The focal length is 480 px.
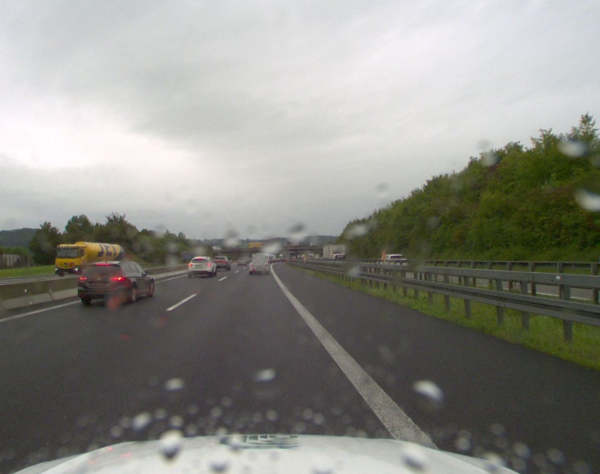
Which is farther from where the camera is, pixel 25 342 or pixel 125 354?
pixel 25 342

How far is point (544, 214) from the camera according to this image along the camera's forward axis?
39.9m

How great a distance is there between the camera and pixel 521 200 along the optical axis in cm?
4570

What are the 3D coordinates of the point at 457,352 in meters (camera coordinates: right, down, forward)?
(2.40, 1.79, 7.70)

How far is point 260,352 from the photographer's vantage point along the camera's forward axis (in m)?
7.59

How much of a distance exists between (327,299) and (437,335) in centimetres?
796

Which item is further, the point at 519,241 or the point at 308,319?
the point at 519,241

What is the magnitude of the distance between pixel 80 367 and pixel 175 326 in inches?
164

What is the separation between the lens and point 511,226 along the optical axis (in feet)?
146

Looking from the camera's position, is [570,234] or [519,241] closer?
[570,234]

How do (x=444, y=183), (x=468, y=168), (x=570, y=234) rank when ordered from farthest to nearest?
(x=468, y=168)
(x=444, y=183)
(x=570, y=234)

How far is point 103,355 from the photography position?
7.26 metres

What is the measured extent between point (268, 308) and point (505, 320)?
6.25 metres

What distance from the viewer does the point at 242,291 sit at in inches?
833

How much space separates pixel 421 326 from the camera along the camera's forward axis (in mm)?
10378

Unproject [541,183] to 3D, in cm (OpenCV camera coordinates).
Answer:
(2093, -459, 4479)

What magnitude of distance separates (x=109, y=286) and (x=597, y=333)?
12757 mm

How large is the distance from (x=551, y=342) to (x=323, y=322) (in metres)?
4.45

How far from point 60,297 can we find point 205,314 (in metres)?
7.95

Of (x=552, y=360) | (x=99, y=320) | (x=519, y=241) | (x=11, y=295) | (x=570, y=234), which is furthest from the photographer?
(x=519, y=241)

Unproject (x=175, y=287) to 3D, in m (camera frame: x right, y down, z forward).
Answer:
(-6.62, 2.64, 24.33)

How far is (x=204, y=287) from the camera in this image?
81.5 feet

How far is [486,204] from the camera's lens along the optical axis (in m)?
48.3
